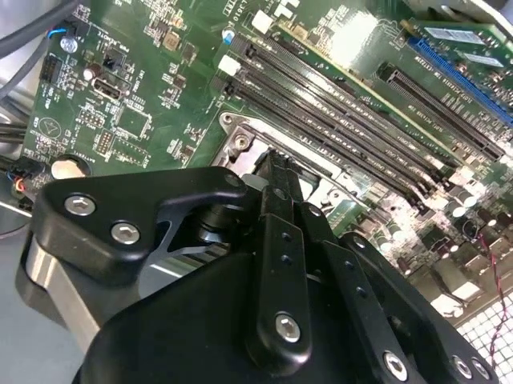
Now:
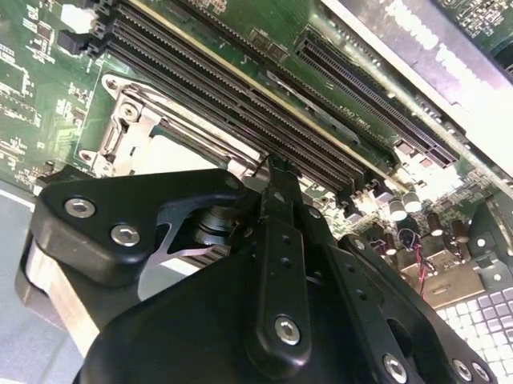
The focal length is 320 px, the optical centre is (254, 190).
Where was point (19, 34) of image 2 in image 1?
[155, 87]
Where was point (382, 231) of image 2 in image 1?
[443, 231]
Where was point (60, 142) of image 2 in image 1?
hidden
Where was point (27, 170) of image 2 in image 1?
hidden
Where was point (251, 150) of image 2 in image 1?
[338, 167]
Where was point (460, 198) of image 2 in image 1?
[502, 191]
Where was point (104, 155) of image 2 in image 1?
hidden
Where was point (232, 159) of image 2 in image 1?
[321, 179]
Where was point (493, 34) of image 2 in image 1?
out of view
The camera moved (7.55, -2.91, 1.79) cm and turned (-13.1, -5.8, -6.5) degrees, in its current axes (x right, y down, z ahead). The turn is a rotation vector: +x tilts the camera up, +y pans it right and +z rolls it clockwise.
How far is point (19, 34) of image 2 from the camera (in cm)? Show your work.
Match in image 1: (155, 87)
Lens distortion: small
With the camera's turn undone = (155, 87) rotated by (13.1, 5.8, 6.5) degrees = (198, -8)
Parallax in x = 198 - 19 = 179 px
Pixels from centre = 198 - 254 = -56 px
Depth = (focal length * move right - pixels from centre * move ahead) / parallax = (320 * 7.55 - (-56) * 1.79) / 179 = (2416 - (-100.24)) / 179 = 2516.24 / 179 = 14.1 cm
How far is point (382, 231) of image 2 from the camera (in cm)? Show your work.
Match in image 1: (443, 231)
Lens distortion: small
With the camera's turn undone = (443, 231) rotated by (13.1, 5.8, 6.5) degrees = (485, 182)
Parallax in x = 485 - 382 = 103 px
Pixels from centre = 485 - 254 = 231 px
Depth = (focal length * move right - pixels from centre * move ahead) / parallax = (320 * 7.55 - 231 * 1.79) / 103 = (2416 - 413.49) / 103 = 2002.51 / 103 = 19.4 cm
